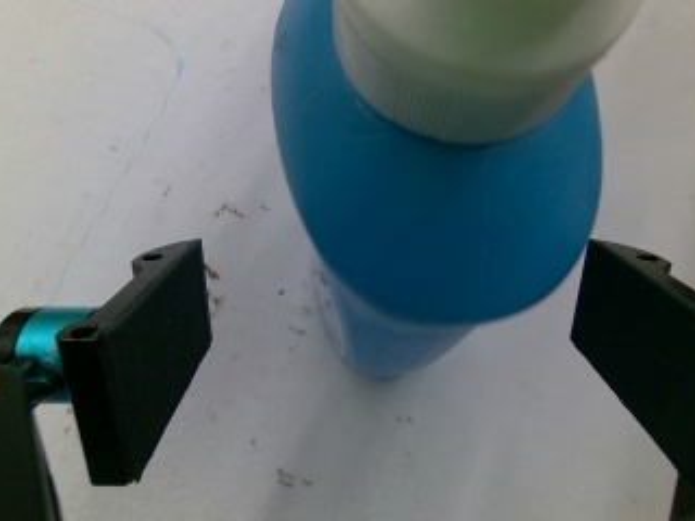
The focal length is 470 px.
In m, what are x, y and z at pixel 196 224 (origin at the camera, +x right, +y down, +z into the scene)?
(-0.076, -0.018, 0.237)

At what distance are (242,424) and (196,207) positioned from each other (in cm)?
10.8

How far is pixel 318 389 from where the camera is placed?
0.710 feet

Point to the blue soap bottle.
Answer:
(433,205)

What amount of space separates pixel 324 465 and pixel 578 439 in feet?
0.382

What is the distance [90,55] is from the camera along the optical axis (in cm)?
26.2

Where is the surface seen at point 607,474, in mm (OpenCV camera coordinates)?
(117, 96, 210)

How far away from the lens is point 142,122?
0.252m

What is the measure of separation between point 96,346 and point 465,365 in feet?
0.598

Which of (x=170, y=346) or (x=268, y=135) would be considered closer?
(x=170, y=346)

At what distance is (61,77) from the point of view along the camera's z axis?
258 millimetres

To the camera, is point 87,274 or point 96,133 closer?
point 87,274

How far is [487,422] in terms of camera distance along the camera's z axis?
0.215 m

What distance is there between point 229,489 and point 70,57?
24.3 cm

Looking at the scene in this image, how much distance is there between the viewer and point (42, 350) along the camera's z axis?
76mm

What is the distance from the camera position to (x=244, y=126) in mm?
252

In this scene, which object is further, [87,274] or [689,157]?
[689,157]

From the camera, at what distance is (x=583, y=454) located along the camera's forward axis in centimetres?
21.2
